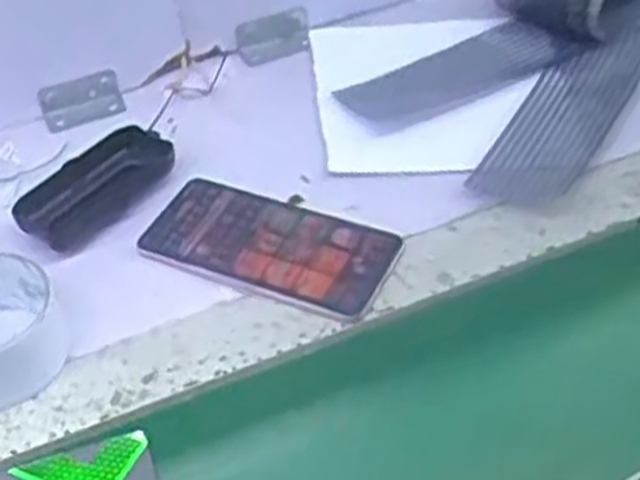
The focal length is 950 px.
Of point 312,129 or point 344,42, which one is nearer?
point 312,129

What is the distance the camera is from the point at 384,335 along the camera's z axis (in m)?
0.545

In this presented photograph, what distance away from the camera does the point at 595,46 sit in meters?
0.722

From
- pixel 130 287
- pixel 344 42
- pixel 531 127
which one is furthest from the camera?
pixel 344 42

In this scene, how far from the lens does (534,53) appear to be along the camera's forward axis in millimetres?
727

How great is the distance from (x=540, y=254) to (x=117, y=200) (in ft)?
0.902

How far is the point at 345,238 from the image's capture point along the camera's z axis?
598 mm

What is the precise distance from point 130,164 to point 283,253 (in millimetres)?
132

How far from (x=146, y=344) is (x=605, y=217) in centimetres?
28.9

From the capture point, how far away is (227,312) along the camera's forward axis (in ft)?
1.821

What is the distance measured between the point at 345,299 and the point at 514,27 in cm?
32.6

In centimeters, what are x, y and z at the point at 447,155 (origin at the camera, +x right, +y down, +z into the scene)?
(9.6, -6.4, 72.3)

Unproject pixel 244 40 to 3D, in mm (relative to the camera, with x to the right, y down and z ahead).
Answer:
(-62, -164, 779)

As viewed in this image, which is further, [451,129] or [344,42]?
[344,42]

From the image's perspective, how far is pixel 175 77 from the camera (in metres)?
0.721

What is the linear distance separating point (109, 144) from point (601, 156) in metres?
0.329

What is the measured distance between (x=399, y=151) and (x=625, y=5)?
8.45 inches

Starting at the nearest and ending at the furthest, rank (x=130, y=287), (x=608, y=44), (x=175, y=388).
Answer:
(x=175, y=388) < (x=130, y=287) < (x=608, y=44)

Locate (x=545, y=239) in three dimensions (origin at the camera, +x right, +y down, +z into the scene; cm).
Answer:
(13.7, 0.0, 58.6)

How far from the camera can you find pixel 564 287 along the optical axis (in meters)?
0.570

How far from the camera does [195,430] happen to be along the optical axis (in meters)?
0.491

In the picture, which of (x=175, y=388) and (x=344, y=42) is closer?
(x=175, y=388)

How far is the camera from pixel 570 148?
24.90 inches
